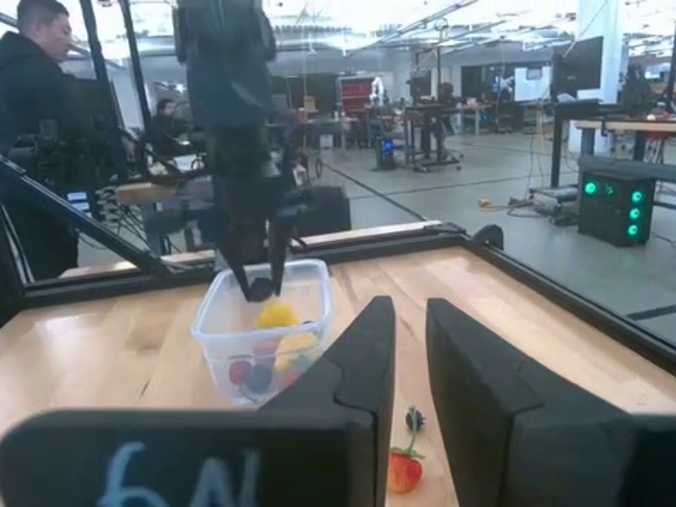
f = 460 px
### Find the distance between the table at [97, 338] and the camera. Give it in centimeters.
58.5 cm

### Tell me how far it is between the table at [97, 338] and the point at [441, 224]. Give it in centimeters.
59.7 cm

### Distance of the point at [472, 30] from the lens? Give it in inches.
178.3 in

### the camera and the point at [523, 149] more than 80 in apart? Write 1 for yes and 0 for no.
1

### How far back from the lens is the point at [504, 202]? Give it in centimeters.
392.5 cm

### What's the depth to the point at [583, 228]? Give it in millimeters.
3313 mm

